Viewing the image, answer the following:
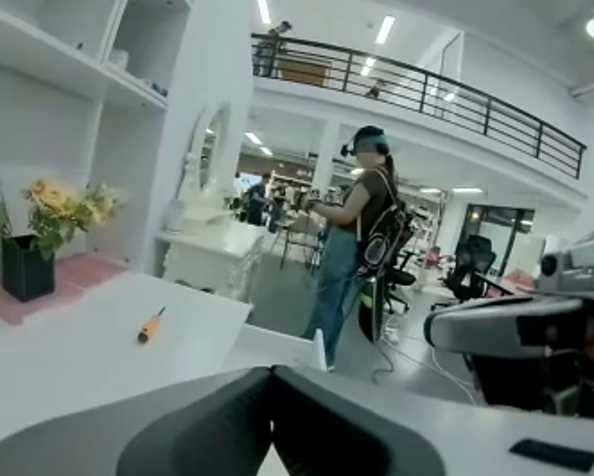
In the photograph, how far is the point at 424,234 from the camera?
4289mm

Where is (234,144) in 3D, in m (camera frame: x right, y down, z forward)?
(-0.525, -0.800, 2.191)

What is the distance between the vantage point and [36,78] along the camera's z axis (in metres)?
0.416

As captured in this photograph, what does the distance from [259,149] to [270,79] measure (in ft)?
4.970

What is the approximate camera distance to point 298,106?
159.98 inches

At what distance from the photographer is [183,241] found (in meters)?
1.280

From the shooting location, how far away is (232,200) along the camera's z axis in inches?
88.78

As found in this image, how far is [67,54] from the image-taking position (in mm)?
316

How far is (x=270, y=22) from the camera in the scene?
4405 mm

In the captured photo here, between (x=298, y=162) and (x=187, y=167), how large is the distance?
13.099 ft

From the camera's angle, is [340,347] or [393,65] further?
[393,65]

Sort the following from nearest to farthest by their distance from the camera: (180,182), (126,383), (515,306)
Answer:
(515,306)
(126,383)
(180,182)

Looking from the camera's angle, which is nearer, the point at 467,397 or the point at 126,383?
the point at 126,383

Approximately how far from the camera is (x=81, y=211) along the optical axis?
0.413m

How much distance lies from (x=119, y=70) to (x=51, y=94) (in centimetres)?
25.0

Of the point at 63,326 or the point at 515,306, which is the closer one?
the point at 515,306

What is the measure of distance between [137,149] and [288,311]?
2.151 metres

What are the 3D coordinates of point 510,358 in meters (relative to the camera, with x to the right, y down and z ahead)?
(0.139, 0.076, 0.144)

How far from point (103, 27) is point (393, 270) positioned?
12.093ft

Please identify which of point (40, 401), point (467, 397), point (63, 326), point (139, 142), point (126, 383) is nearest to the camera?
point (40, 401)

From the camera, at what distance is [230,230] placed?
1780 millimetres

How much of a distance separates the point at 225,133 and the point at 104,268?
141.3 cm

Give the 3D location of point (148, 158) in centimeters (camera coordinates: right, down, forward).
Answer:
(-43.1, -23.4, 70.4)
